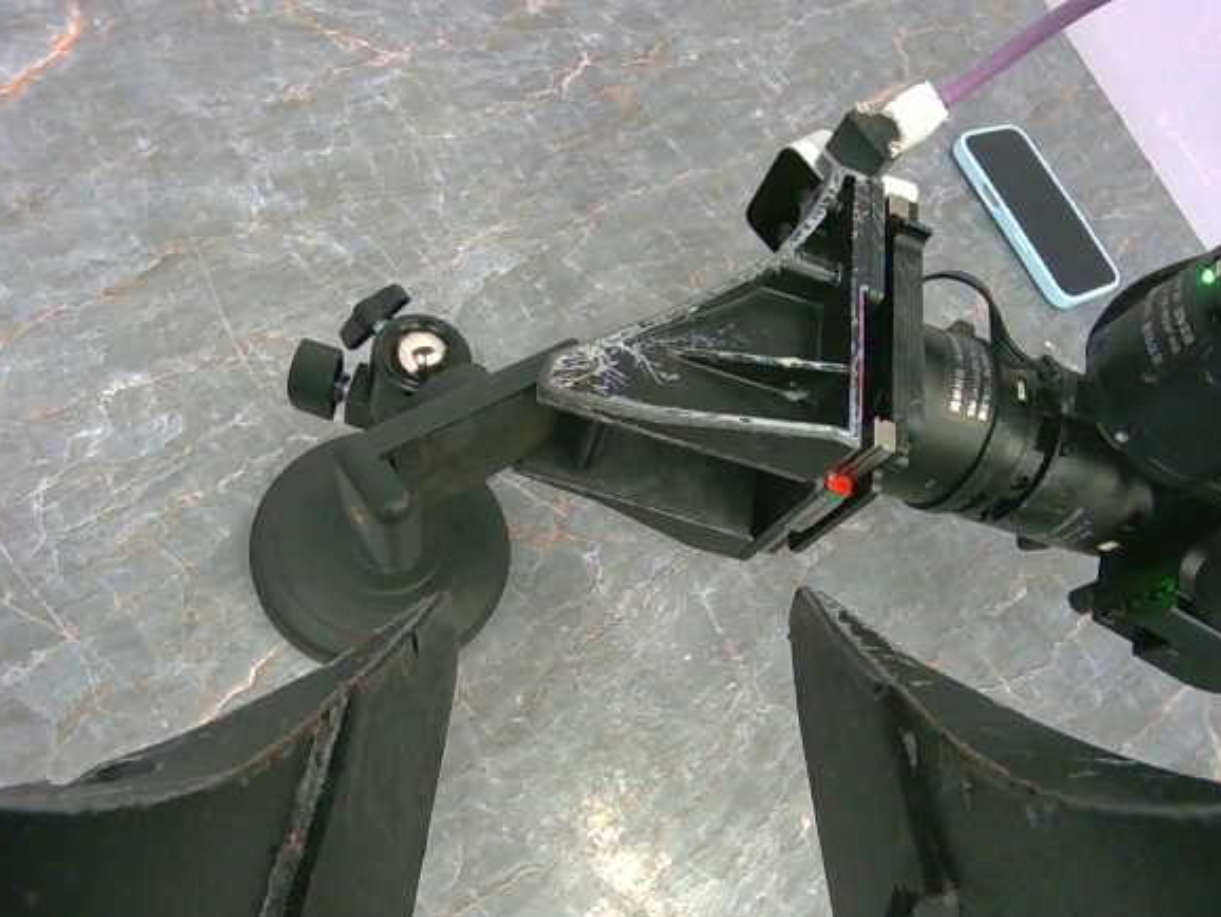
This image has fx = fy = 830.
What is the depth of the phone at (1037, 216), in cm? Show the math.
True size ≈ 15.5 cm
Edge pixels: (979, 129), (1091, 298)
Size in the image = √((1091 − 979)² + (298 − 129)²) = 203 px
Distance = focal length × true size ÷ size in the image = 830 × 15.5 ÷ 203 = 63.4 cm
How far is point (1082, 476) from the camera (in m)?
0.257
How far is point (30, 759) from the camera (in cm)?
30.9
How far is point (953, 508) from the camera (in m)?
0.268
